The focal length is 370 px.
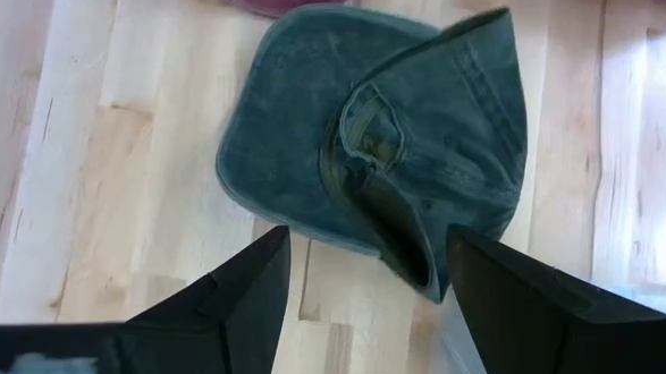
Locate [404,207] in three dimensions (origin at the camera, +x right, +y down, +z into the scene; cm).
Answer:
(4.9, 1.4, 25.1)

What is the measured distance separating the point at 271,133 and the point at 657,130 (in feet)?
1.069

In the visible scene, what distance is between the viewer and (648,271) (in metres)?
0.299

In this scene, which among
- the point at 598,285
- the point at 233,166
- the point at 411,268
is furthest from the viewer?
the point at 598,285

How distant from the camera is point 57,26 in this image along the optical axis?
290mm

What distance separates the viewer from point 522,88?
27.4 centimetres

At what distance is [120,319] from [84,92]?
0.177 m

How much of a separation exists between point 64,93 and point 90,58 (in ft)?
0.111

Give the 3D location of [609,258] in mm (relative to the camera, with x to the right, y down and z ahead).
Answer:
(229, 60, 298)

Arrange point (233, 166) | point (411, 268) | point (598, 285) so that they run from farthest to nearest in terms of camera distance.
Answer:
point (598, 285)
point (233, 166)
point (411, 268)

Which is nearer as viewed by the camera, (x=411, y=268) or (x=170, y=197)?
(x=411, y=268)

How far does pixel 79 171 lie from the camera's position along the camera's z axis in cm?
28.5

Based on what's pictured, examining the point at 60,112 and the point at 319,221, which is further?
the point at 60,112

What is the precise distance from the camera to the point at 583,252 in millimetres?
298

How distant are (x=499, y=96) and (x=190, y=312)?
0.280m

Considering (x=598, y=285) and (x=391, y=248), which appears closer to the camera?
(x=391, y=248)

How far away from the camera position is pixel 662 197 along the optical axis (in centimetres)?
30.3

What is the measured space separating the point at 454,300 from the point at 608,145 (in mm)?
186

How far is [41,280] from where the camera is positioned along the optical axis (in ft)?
0.915

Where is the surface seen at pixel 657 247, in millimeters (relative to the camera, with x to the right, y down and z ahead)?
(272, 51, 300)

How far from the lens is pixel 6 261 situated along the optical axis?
27.9 cm

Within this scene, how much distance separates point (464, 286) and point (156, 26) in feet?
1.005

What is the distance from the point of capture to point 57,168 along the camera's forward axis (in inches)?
11.18
